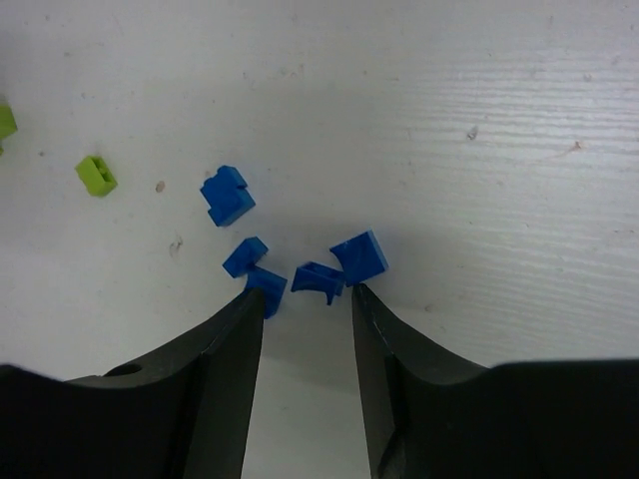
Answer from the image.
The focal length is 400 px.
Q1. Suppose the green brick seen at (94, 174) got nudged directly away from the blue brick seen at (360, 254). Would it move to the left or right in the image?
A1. left

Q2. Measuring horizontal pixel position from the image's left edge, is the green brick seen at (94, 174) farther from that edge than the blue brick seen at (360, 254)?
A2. no

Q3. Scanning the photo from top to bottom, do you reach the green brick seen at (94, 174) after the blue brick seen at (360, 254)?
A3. no

